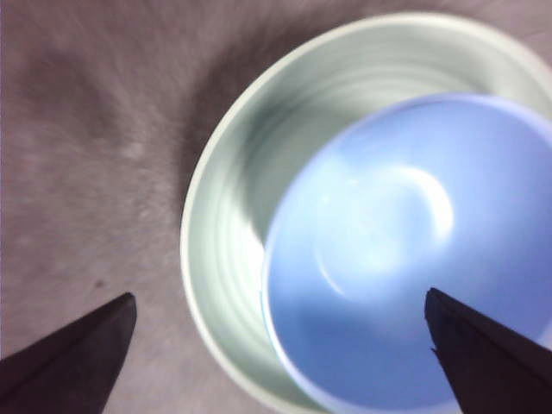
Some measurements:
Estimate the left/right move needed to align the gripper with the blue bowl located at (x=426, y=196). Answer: Right by 7.1 centimetres.
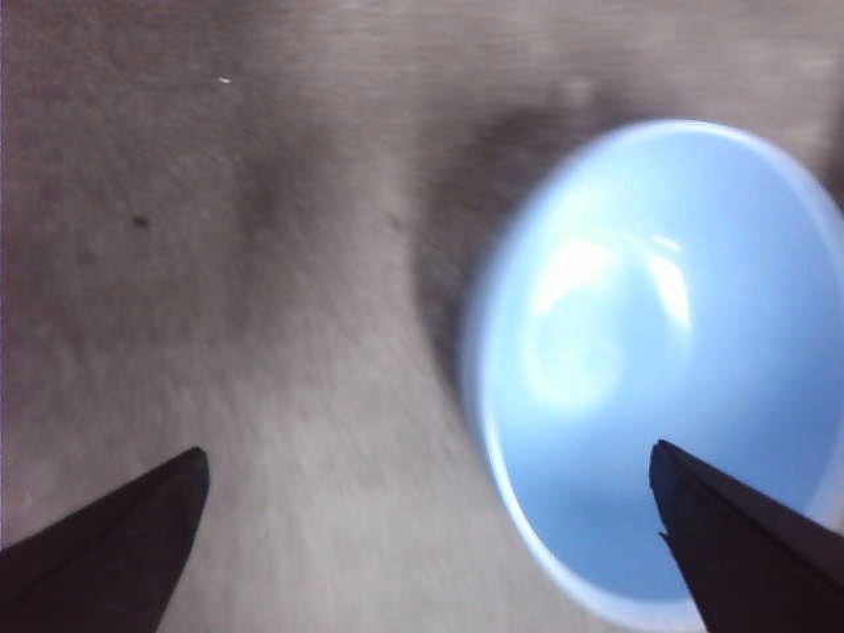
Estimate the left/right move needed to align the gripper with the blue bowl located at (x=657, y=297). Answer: Right by 8.0 centimetres.
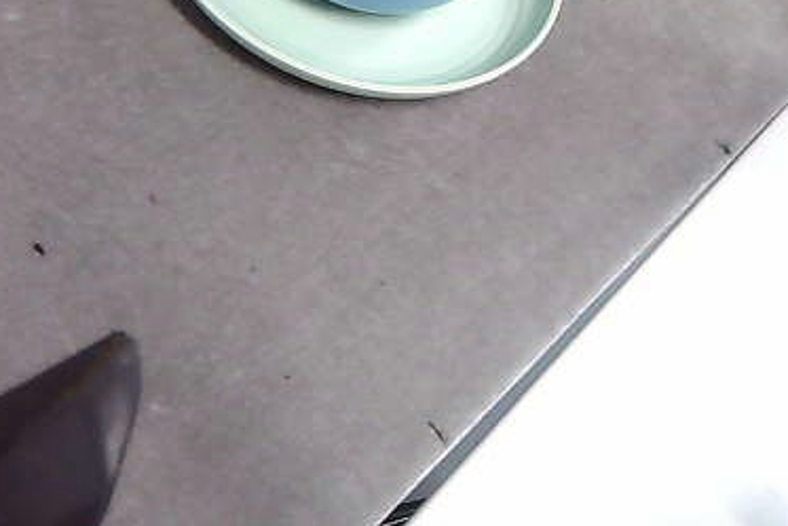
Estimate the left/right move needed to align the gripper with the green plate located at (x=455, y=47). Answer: Left by 2.2 centimetres.
